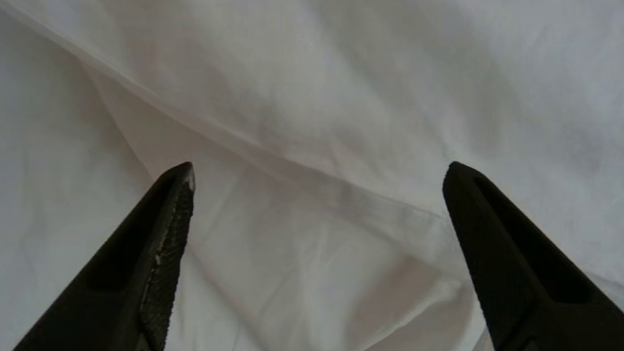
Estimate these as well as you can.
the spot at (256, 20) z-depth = 125 mm.
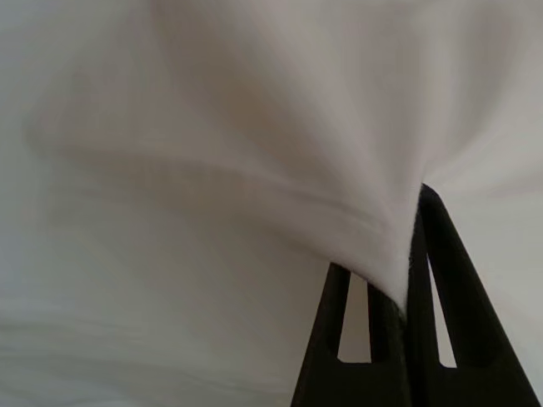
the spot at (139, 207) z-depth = 348 mm.
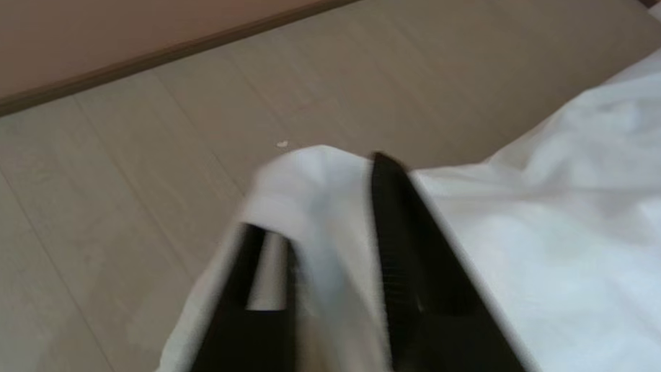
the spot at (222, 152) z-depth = 1047 mm.
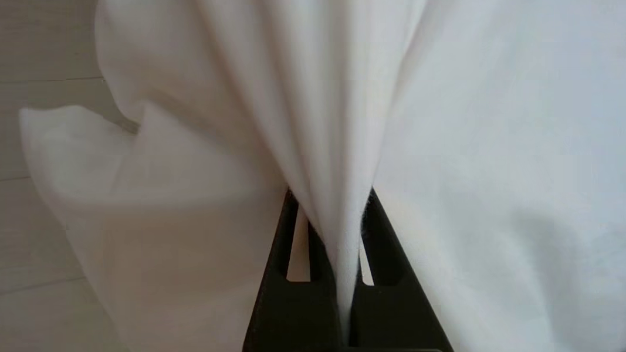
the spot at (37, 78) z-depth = 708 mm.
